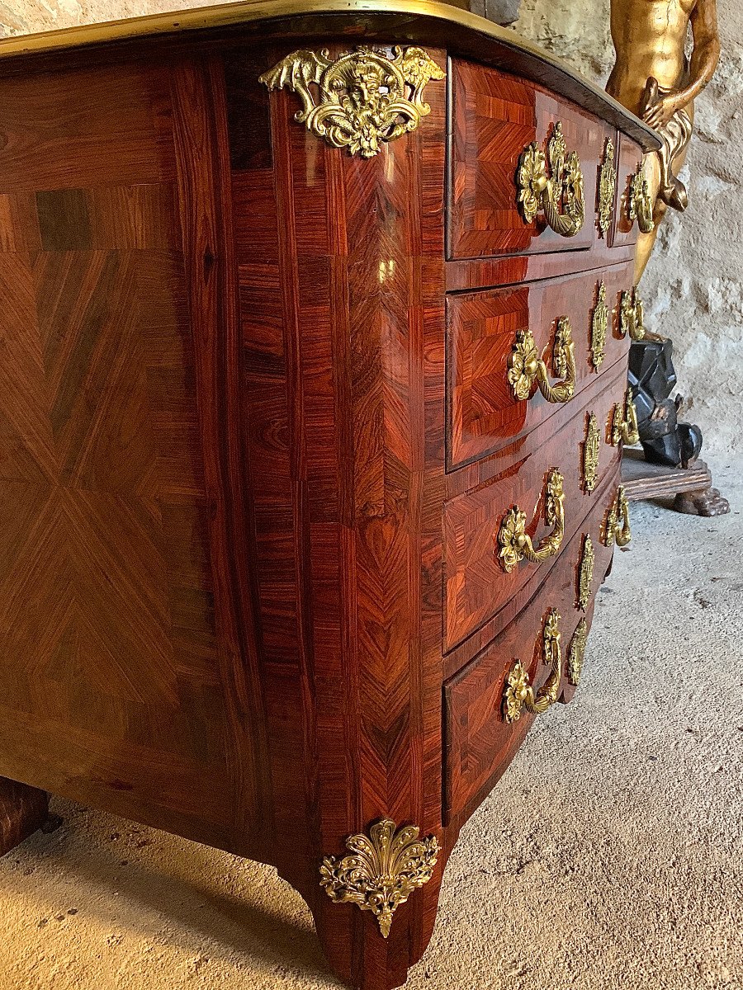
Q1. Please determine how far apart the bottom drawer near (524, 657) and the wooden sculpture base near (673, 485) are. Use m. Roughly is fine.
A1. About 1.4 m.

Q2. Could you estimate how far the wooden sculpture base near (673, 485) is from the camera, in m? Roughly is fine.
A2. About 2.7 m.

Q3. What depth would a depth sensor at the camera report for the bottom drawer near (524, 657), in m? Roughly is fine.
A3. About 1.4 m.

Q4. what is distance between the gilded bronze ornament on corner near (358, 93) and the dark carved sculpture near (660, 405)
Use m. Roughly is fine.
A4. About 1.8 m.

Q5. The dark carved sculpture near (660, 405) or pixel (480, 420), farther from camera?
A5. The dark carved sculpture near (660, 405).

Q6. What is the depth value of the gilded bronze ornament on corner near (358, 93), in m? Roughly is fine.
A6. About 1.0 m.

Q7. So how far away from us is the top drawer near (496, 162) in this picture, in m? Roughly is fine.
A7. About 1.1 m.

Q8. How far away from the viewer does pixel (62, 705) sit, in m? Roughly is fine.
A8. About 1.3 m.

